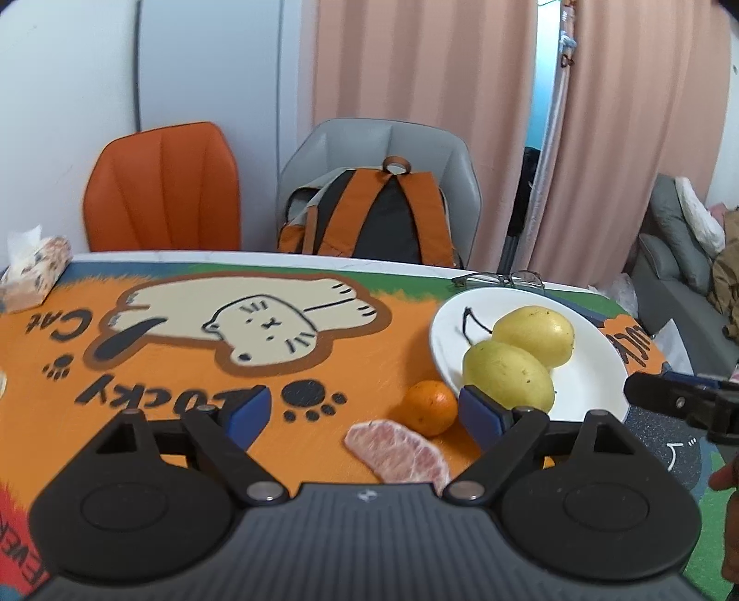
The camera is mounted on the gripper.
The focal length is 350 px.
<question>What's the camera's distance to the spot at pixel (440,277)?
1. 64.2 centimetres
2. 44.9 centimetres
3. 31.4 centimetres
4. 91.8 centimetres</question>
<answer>2.</answer>
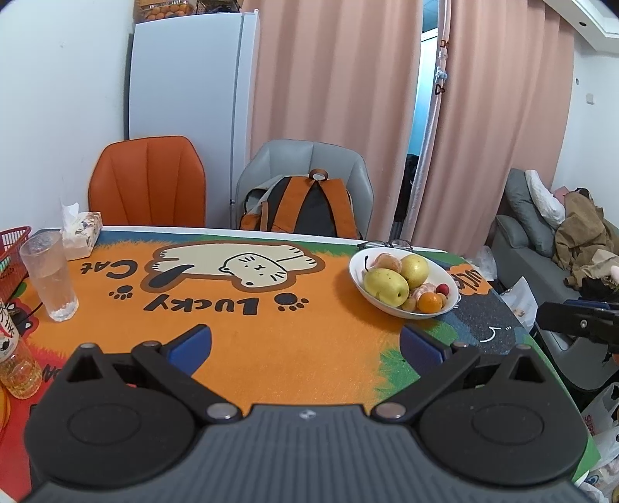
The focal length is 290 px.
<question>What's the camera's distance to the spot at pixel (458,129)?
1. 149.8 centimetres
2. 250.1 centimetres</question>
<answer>1.</answer>
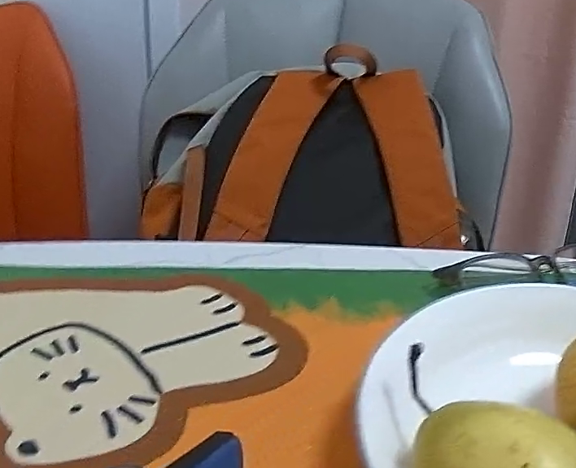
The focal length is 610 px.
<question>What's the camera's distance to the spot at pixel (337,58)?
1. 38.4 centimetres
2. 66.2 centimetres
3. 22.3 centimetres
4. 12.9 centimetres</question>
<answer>2.</answer>
